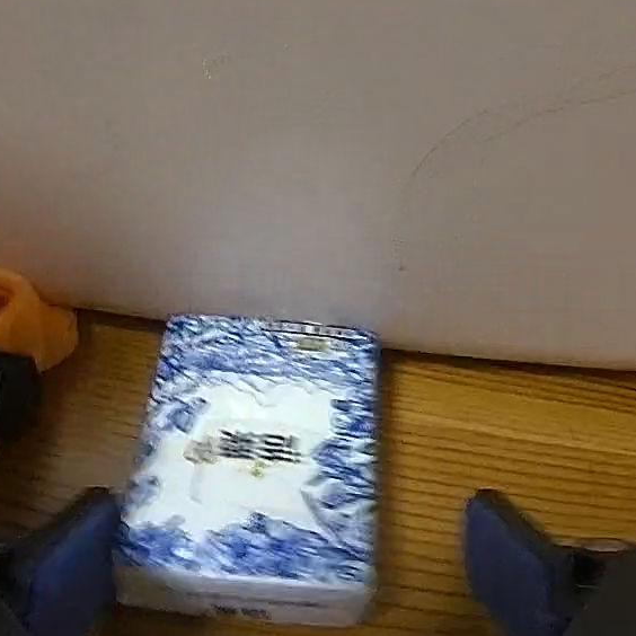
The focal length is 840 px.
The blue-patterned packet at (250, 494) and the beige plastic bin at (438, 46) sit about 8.0 centimeters from each other.
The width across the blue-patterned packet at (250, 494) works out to 4.2 centimeters.
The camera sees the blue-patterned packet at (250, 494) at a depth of 13.9 centimeters.
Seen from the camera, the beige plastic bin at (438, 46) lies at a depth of 13.0 centimeters.
